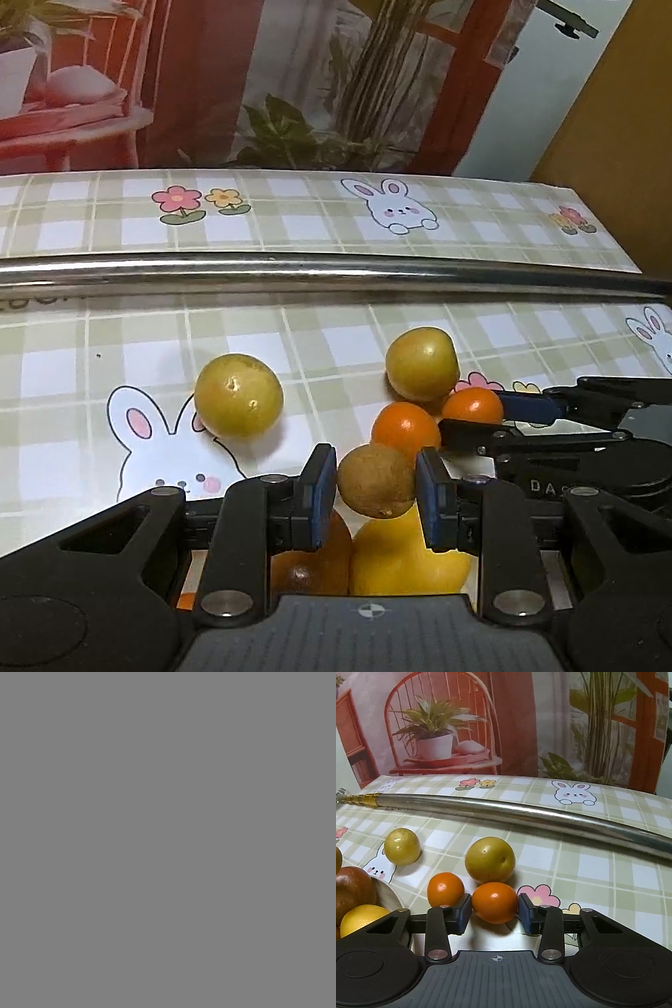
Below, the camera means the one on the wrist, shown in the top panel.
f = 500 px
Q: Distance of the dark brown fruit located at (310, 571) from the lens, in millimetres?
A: The camera is 171 millimetres from the dark brown fruit located at (310, 571).
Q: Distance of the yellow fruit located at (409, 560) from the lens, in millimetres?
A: The camera is 183 millimetres from the yellow fruit located at (409, 560).
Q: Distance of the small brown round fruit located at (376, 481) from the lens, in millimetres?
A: The camera is 139 millimetres from the small brown round fruit located at (376, 481).
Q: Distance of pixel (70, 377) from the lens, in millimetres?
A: The camera is 262 millimetres from pixel (70, 377).
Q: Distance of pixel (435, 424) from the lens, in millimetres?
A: The camera is 269 millimetres from pixel (435, 424).
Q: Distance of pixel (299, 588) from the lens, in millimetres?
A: The camera is 165 millimetres from pixel (299, 588).
